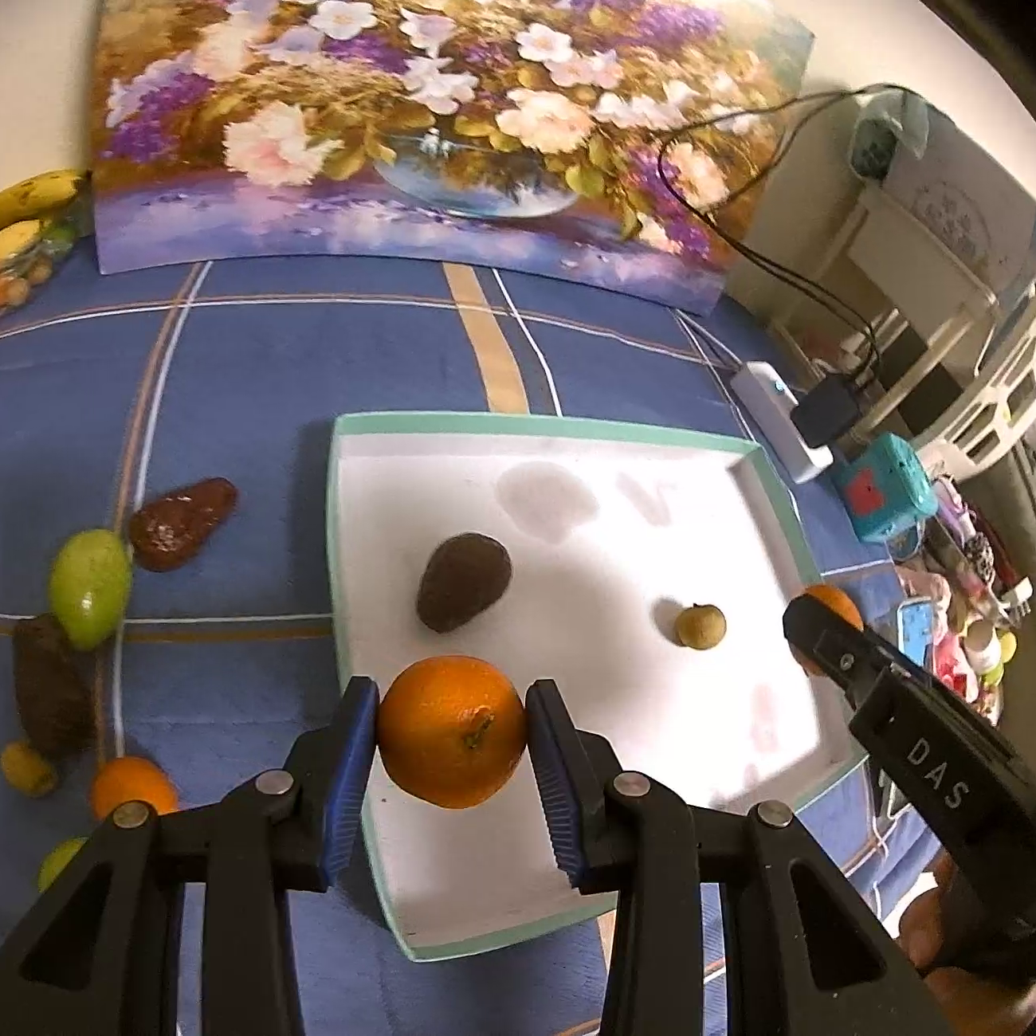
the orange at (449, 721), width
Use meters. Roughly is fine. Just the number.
0.03

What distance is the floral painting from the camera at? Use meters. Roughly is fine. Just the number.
0.26

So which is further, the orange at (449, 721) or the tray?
tray

